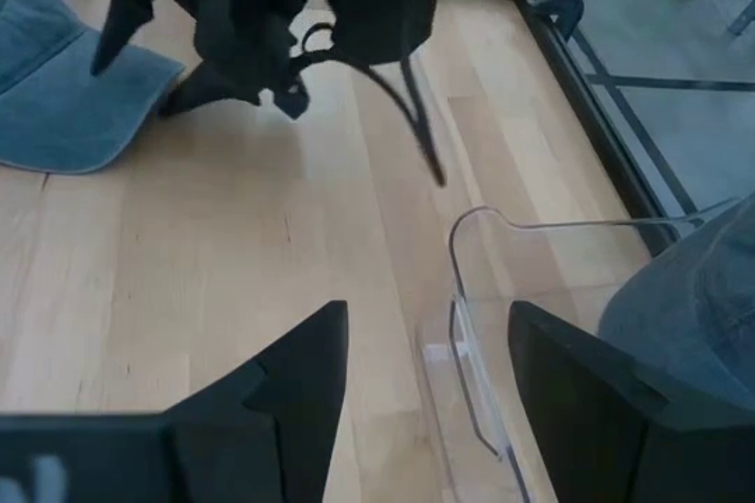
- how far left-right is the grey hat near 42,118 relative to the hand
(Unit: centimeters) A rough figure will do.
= left 25
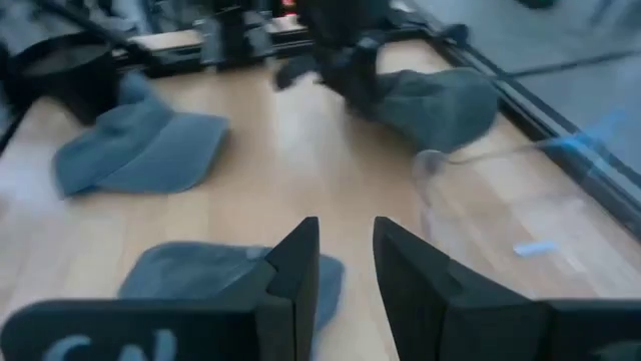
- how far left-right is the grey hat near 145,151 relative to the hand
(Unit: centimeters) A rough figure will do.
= left 22
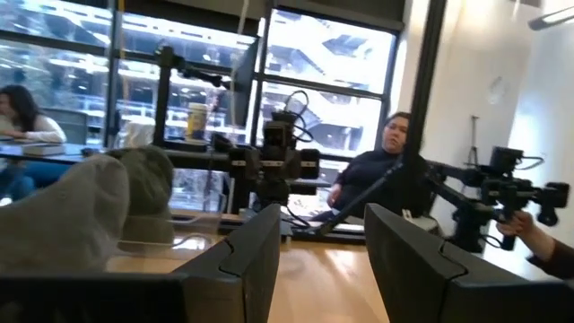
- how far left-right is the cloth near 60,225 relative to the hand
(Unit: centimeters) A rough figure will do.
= left 24
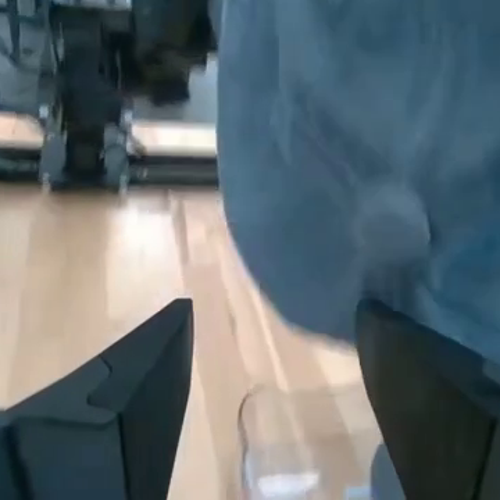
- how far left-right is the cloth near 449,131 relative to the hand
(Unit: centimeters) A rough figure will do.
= right 3
